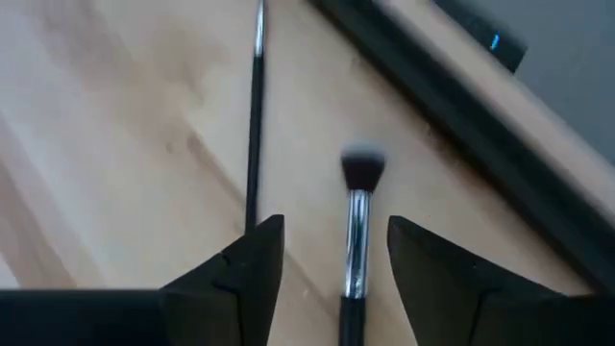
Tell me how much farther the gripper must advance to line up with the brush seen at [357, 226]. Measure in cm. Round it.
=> 4
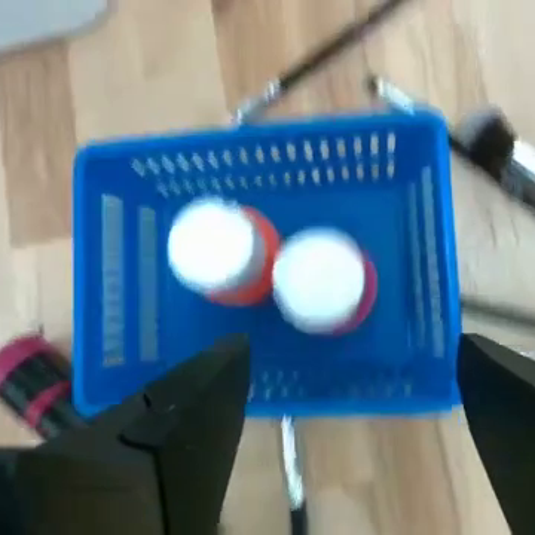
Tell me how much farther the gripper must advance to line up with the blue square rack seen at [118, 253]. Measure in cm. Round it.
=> 12
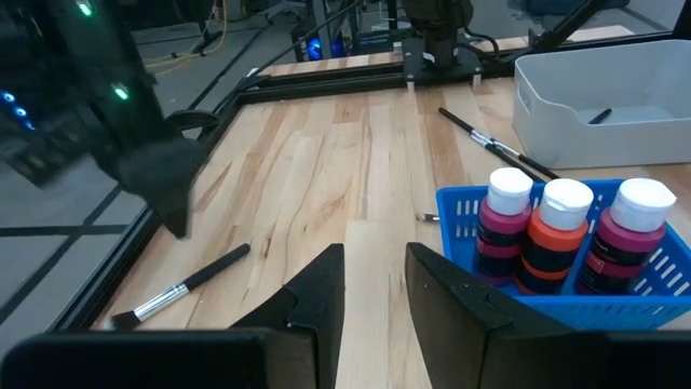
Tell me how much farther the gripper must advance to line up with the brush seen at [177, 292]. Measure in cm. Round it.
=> 18
